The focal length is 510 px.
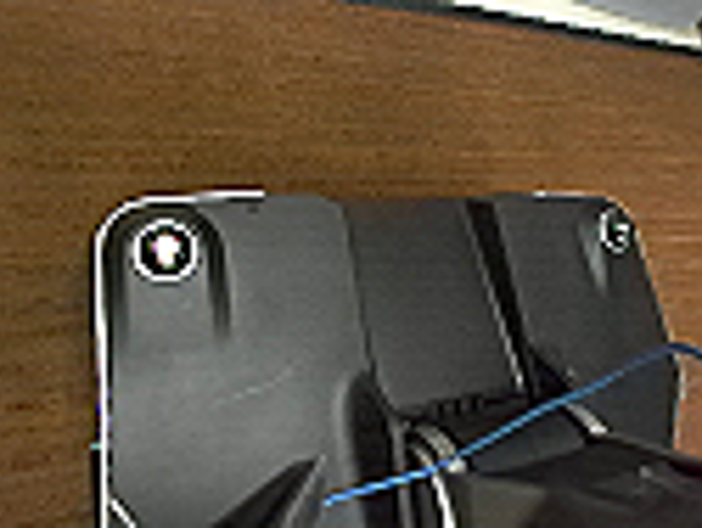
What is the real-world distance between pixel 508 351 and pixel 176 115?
0.557m

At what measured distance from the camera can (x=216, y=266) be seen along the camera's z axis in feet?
1.559

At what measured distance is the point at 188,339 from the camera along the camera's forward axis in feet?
1.488

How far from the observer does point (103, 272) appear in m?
0.446

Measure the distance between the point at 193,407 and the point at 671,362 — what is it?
56.7 centimetres

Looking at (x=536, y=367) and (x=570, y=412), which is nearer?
(x=570, y=412)

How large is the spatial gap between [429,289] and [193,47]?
0.546m

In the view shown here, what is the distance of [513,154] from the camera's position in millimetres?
883

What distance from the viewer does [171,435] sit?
16.98 inches

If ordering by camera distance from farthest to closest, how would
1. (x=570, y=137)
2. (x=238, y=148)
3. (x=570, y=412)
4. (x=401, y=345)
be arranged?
(x=570, y=137), (x=238, y=148), (x=401, y=345), (x=570, y=412)

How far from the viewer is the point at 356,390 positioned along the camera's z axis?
0.474 meters

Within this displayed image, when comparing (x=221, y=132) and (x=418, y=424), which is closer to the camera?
(x=418, y=424)

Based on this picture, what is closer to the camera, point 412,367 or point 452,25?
point 412,367

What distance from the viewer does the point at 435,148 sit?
838 millimetres

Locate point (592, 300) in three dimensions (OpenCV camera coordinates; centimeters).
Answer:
(29.7, 4.5, 60.6)

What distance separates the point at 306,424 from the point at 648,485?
0.891ft

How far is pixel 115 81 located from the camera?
2.404 ft

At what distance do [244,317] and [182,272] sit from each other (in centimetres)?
6.6

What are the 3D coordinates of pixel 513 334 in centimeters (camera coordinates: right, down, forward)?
(18.7, 8.1, 57.2)

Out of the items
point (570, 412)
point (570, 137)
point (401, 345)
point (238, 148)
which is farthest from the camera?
point (570, 137)

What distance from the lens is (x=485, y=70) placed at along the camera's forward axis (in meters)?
0.926

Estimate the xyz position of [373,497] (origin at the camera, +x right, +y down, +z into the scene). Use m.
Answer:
(0.020, 0.200, 0.436)

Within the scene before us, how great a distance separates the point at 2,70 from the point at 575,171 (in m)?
0.870
